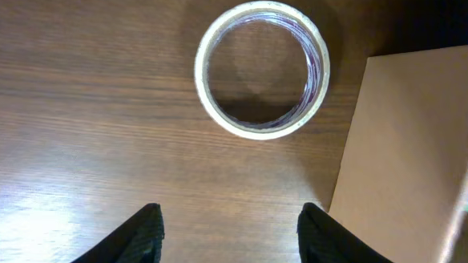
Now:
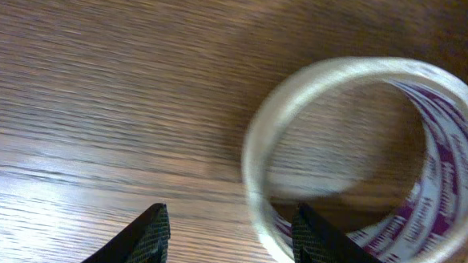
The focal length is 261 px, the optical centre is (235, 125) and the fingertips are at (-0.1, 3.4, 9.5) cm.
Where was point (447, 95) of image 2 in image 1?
[293, 18]
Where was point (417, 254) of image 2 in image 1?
[299, 114]
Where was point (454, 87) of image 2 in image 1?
[293, 12]
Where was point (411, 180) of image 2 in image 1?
[301, 82]
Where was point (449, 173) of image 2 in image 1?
[314, 69]
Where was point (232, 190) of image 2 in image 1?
[193, 97]
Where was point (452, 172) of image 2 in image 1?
[314, 68]
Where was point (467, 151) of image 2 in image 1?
[315, 51]
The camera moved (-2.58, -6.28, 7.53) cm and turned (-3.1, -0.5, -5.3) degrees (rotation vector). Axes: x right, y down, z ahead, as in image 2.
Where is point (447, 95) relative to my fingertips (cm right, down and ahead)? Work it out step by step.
Same point in image 1: (293, 18)
Lens distortion: small
Without the rotation = (293, 18) rotated by (3.1, 0.5, 5.3) degrees = (307, 7)
Shift in x = 307 - 447 = -140 px
Pixels from centre = 307 - 235 = 72 px
Depth = (focal length * move right - pixels from centre * move ahead) / shift = (261 * (-2.58) - 72 * 7.53) / (-140) = (-673.38 - 542.16) / (-140) = -1215.54 / (-140) = 8.7 cm
Right of the camera = (x - centre x) * depth / focal length = (447 - 235) * 8.7 / 261 = 7.1 cm
Down from the camera = (y - centre y) * depth / focal length = (95 - 125) * 8.7 / 261 = -1.0 cm
Offset = (right, down, depth) - fingertips = (7.1, -1.0, 8.7) - (-0.1, 3.4, 9.5) = (7.2, -4.4, -0.8) cm
Between the fingers? no
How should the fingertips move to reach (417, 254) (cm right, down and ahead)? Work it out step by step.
Same point in image 1: (299, 114)
Lens distortion: small
Without the rotation = (299, 114) rotated by (3.1, 0.5, 5.3) degrees = (303, 106)
Shift in y = 106 - 254 = -148 px
Pixels from centre = 106 - 125 = -19 px
Depth = (focal length * move down - pixels from centre * move ahead) / shift = (261 * (-6.28) - (-19) * 7.53) / (-148) = (-1639.08 - (-143.07)) / (-148) = -1496.01 / (-148) = 10.1 cm
Right of the camera = (x - centre x) * depth / focal length = (417 - 235) * 10.1 / 261 = 7.0 cm
Down from the camera = (y - centre y) * depth / focal length = (254 - 125) * 10.1 / 261 = 5.0 cm
Offset = (right, down, depth) - fingertips = (7.0, 5.0, 10.1) - (-0.1, 3.4, 9.5) = (7.1, 1.6, 0.6) cm
Between the fingers? no
